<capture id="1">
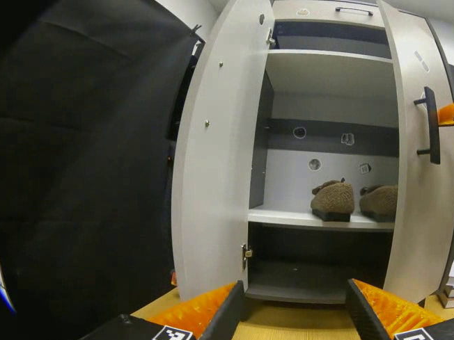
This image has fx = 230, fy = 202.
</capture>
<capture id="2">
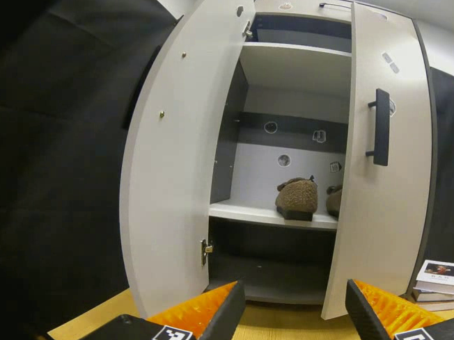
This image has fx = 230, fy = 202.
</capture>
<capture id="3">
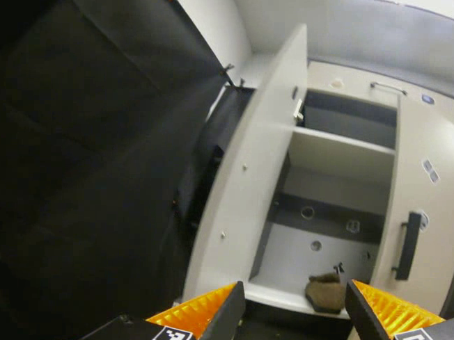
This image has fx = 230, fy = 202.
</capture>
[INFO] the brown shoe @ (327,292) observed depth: 32 cm
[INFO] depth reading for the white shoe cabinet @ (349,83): 54 cm
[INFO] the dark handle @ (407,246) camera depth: 27 cm
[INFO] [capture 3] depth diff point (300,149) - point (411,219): 30 cm
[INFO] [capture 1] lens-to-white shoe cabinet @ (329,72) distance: 52 cm
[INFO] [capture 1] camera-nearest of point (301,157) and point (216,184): point (216,184)
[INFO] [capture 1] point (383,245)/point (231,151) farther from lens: point (383,245)
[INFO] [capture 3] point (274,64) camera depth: 29 cm
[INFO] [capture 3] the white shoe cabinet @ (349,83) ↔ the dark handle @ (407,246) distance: 53 cm
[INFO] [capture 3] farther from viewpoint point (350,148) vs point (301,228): point (301,228)
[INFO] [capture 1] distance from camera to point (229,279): 34 cm
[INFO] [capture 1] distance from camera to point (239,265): 39 cm
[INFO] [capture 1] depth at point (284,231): 61 cm
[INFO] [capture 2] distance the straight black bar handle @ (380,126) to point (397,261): 27 cm
